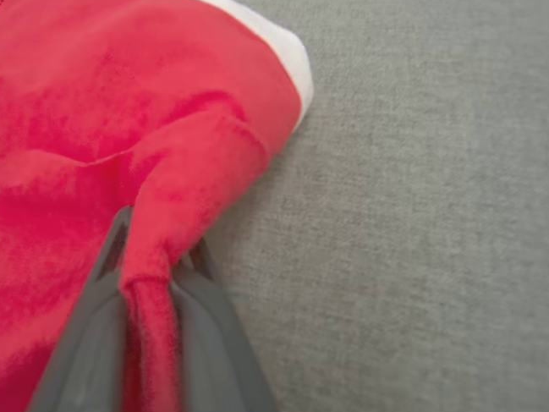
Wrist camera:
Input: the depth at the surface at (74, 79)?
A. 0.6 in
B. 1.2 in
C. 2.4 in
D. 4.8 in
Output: D.
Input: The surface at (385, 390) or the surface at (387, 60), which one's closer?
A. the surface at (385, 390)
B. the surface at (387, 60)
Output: A.
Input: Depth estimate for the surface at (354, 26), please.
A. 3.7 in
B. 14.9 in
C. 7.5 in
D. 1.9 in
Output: C.
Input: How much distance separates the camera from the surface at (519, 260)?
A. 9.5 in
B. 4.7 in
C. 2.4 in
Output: B.
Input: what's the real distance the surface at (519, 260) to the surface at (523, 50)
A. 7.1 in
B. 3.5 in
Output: B.
